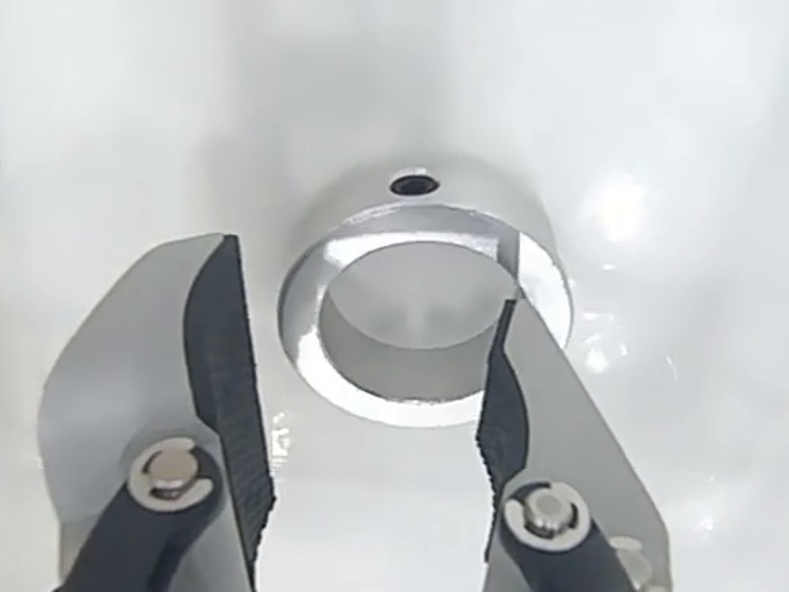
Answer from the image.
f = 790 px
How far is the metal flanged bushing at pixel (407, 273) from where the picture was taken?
14.6 centimetres

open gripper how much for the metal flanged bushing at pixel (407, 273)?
5.1 centimetres

